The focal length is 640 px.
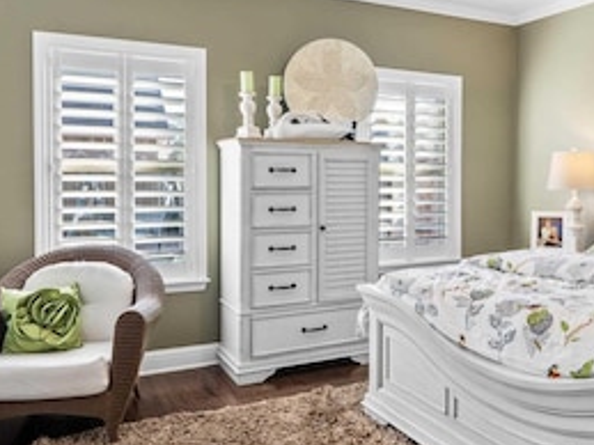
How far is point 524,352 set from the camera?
2.22 metres

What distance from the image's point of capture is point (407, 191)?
195 inches

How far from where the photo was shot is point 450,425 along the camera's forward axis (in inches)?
106

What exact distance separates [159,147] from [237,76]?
0.70 m

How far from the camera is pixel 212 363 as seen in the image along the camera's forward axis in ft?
14.3

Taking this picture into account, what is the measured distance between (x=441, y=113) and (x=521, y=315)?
9.90 feet

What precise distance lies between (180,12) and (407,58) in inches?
68.4

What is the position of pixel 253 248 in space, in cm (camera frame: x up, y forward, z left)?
(-15, 397, 24)

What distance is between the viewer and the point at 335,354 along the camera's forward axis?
4189 millimetres

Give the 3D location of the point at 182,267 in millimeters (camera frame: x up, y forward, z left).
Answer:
(-276, 4331, 714)

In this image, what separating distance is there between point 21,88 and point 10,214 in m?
0.73

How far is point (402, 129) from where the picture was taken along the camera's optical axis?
488 cm

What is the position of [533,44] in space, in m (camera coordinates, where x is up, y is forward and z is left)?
(1.48, 4.99, -1.98)

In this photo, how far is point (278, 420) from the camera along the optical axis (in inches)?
130

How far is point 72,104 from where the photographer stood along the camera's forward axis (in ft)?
13.1

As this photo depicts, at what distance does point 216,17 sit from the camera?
4240 mm

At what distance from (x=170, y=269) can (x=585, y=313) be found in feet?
9.26

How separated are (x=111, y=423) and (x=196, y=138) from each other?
1.86m

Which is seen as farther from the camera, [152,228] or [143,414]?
[152,228]

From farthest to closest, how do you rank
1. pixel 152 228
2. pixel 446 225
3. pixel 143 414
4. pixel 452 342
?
pixel 446 225
pixel 152 228
pixel 143 414
pixel 452 342

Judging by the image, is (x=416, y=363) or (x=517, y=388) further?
(x=416, y=363)

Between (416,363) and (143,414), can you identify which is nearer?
(416,363)

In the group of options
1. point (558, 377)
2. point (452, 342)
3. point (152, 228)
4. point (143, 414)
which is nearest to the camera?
point (558, 377)
